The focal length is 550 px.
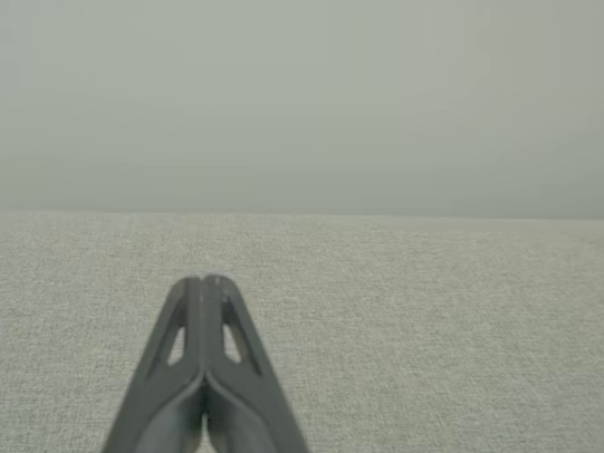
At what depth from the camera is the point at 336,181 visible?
2.378 feet

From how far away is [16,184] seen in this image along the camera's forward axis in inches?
25.71

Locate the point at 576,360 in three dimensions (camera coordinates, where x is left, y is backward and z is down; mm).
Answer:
(-155, -345, 78)

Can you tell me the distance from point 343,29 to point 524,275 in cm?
34.1

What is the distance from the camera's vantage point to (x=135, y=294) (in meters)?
0.338

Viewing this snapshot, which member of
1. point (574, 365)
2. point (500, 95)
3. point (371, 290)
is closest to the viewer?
point (574, 365)

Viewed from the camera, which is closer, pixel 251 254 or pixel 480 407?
pixel 480 407

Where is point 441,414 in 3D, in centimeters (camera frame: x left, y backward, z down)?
(-6.9, -29.1, 9.6)

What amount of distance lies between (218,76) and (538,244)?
14.53 inches

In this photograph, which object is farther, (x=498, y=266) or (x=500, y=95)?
(x=500, y=95)

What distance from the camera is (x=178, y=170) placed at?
0.680 m

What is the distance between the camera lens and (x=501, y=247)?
1.546 ft

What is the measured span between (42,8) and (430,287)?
0.487 meters

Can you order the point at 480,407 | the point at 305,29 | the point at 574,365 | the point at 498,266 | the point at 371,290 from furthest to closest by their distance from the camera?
the point at 305,29
the point at 498,266
the point at 371,290
the point at 574,365
the point at 480,407

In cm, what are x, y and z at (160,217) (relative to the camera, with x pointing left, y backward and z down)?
(12.1, -45.4, -0.9)

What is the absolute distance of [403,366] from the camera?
0.318 m

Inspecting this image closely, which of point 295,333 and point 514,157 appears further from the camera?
point 514,157

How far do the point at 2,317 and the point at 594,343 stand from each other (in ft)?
1.180

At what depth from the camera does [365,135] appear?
69.9cm

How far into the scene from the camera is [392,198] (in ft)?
2.461

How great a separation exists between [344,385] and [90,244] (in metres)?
0.216

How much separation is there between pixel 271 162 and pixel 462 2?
0.265m

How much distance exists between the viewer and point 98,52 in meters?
0.591
